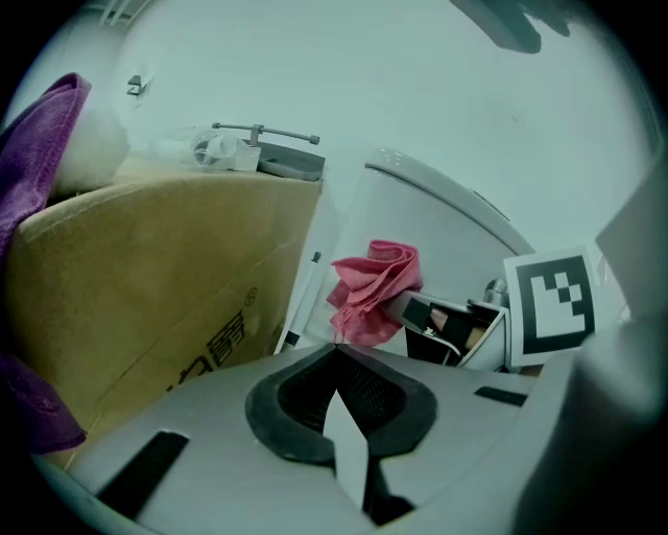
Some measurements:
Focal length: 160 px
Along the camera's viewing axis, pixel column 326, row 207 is 38.8 centimeters out.
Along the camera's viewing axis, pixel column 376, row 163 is 14.4 centimeters out.
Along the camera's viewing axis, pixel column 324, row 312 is 25.7 centimeters out.
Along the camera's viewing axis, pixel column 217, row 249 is 13.2 centimeters out.
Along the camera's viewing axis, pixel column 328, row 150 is 32.4 centimeters out.
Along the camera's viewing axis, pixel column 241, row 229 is 15.7 centimeters out.
